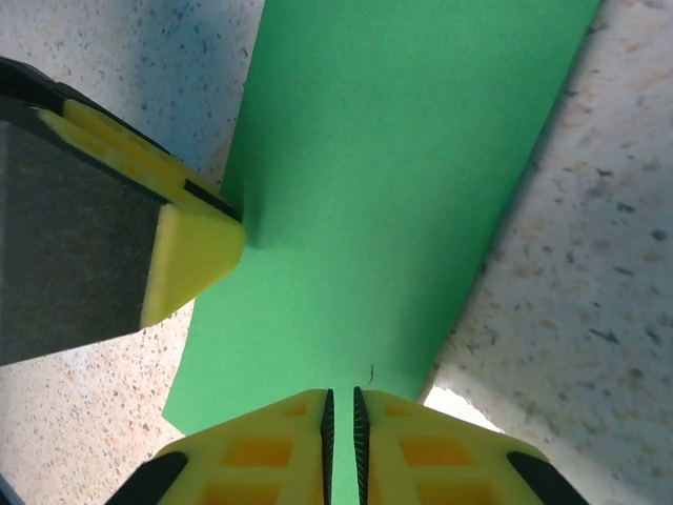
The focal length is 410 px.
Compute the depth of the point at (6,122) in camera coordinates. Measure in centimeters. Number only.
7.8
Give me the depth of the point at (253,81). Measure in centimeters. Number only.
13.8
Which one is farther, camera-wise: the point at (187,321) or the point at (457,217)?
point at (187,321)
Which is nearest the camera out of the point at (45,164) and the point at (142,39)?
point at (45,164)
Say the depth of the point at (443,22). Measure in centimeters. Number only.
9.9
